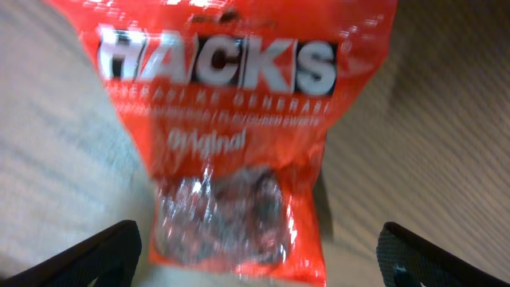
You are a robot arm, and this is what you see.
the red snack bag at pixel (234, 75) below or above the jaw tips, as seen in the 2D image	above
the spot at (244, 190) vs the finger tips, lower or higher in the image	higher
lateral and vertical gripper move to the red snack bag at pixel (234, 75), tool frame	0.7cm left; 5.4cm up
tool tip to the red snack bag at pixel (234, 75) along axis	2.0cm
